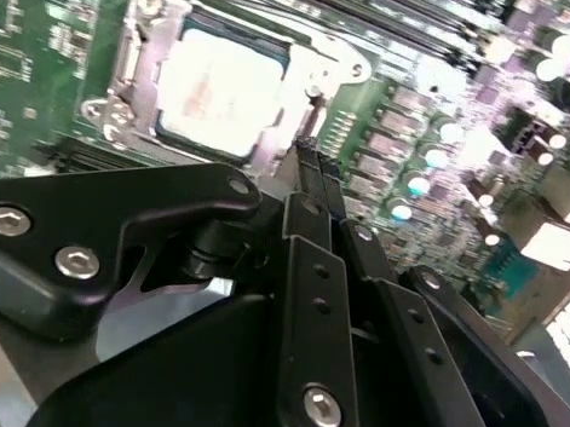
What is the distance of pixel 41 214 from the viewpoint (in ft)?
0.245

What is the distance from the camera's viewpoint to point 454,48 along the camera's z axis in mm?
181

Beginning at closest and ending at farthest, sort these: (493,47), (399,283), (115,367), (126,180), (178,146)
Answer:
(115,367) → (126,180) → (399,283) → (493,47) → (178,146)

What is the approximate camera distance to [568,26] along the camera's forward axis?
18.1cm

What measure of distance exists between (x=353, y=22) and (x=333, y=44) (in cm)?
1.1

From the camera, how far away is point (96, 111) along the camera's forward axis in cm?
19.8

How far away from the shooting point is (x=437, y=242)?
9.09 inches

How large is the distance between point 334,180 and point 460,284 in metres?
0.132

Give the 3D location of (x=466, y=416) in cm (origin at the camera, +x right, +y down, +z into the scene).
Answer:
(2.7, 3.1, 7.3)

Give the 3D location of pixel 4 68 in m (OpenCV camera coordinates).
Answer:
(-0.113, -0.059, 0.188)

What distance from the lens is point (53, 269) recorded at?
6.7 centimetres

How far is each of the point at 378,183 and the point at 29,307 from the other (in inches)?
6.66

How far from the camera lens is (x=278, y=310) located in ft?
0.263

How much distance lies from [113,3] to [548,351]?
0.732ft

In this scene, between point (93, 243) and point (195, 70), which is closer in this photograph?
point (93, 243)

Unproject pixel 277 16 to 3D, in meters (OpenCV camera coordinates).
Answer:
(-0.003, -0.073, 0.176)

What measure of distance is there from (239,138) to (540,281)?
0.149m

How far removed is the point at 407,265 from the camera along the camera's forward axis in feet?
0.783

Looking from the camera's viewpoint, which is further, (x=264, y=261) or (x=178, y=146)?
(x=178, y=146)

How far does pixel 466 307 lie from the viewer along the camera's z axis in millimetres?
114

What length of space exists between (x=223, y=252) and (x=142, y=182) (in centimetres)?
2.4

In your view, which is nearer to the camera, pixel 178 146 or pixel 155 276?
pixel 155 276

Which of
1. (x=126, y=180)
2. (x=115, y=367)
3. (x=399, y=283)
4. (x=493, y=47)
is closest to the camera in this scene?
(x=115, y=367)
